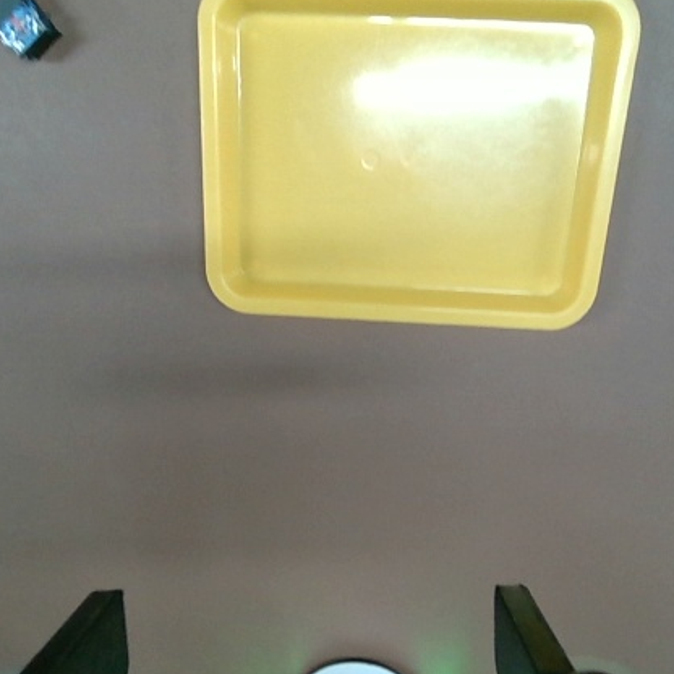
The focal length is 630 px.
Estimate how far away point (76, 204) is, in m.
0.556
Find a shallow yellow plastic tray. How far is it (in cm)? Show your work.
Pixel: (415, 133)
Edge pixels: (204, 153), (618, 153)
Size in pixels = 618 - 204 = 414 px
Actual size ~ 33.0 cm
Distance from the camera = focal length * actual size / size in pixels = 630 * 33.0 / 414 = 50.2 cm
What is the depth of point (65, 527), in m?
0.668
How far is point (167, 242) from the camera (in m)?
0.561
